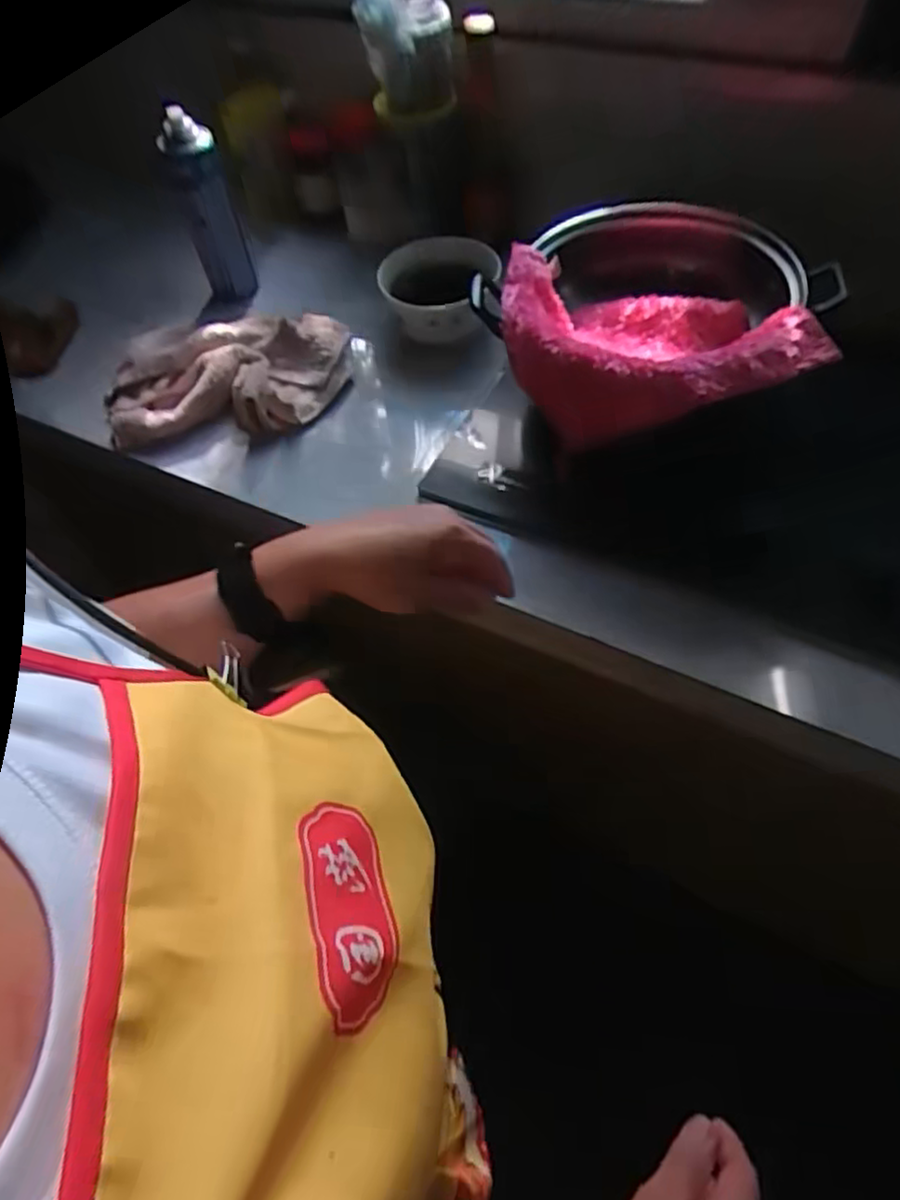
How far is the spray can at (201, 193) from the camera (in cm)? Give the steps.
Edges: (172, 103), (244, 303)
Real size ≈ 27.8 cm
Apparent size = sqrt((244 - 172)^2 + (303 - 103)^2) = 213 px
Focal length ≈ 690 px
Distance = focal length * real size / apparent size = 690 * 27.8 / 213 = 90.1 cm
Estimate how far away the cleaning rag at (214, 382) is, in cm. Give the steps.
Edges: (108, 393), (353, 371)
Real size ≈ 29.9 cm
Apparent size = sqrt((353 - 108)^2 + (393 - 371)^2) = 246 px
Distance = focal length * real size / apparent size = 690 * 29.9 / 246 = 83.9 cm
